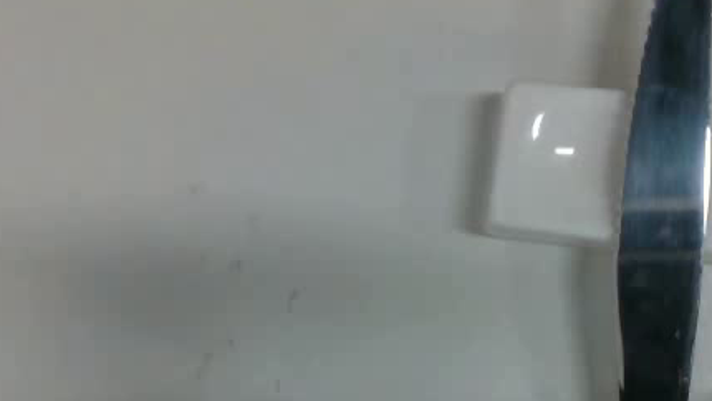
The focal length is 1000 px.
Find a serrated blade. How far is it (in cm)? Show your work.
Position in the image: (668, 153)
Edges: (618, 258), (700, 266)
Size in pixels = √((700 - 618)² + (266 - 258)²) = 82 px
Real size ≈ 1.6 cm
Depth = focal length × real size / size in pixels = 1000 × 1.6 / 82 = 19.5 cm
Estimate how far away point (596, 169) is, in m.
0.208
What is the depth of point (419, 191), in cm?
23.1
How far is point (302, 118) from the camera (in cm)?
23.5
